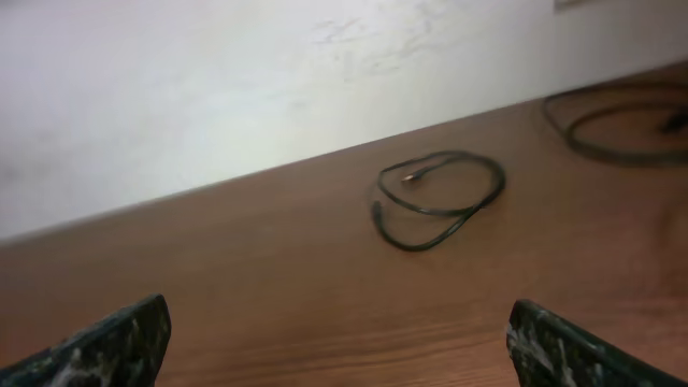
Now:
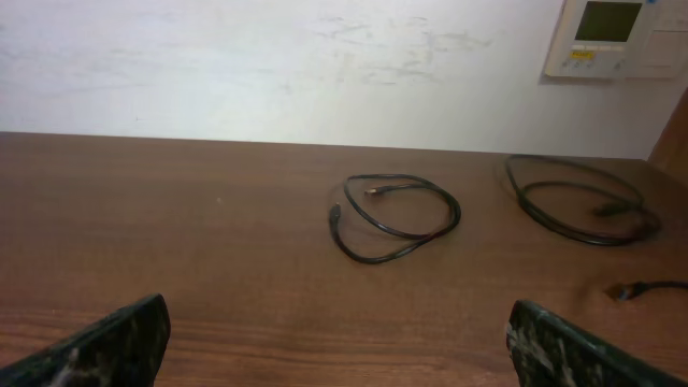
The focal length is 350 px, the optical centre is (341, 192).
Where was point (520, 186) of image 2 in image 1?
[564, 127]
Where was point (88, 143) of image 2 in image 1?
[143, 208]
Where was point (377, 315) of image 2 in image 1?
[441, 300]
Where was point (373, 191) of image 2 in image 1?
[409, 178]
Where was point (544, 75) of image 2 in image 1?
[558, 3]
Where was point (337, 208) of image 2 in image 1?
[377, 204]
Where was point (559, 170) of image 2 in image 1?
[605, 97]
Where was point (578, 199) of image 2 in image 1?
[635, 121]
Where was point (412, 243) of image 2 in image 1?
[459, 218]
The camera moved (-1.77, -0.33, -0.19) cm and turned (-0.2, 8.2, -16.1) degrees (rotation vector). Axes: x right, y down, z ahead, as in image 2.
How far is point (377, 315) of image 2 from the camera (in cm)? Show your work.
Match in image 1: (441, 300)
Lens distortion: small
With the camera's turn undone = (441, 300) rotated by (0.2, -8.2, 16.1) degrees = (357, 312)
Shift in x = 357 - 377 = -20 px
Pixels from centre = 357 - 341 = 16 px
Depth = (focal length * move right - pixels from centre * move ahead) / shift = (350 * (-1.77) - 16 * (-0.19)) / (-20) = (-619.5 - (-3.04)) / (-20) = -616.46 / (-20) = 30.8 cm
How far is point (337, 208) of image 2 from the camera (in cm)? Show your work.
Match in image 1: (377, 204)
Lens distortion: small
With the camera's turn undone = (377, 204) rotated by (0.2, -8.2, 16.1) degrees = (323, 205)
Shift in x = 323 - 337 = -14 px
Pixels from centre = 323 - 341 = -18 px
Depth = (focal length * move right - pixels from centre * move ahead) / shift = (350 * (-1.77) - (-18) * (-0.19)) / (-14) = (-619.5 - 3.42) / (-14) = -622.92 / (-14) = 44.5 cm
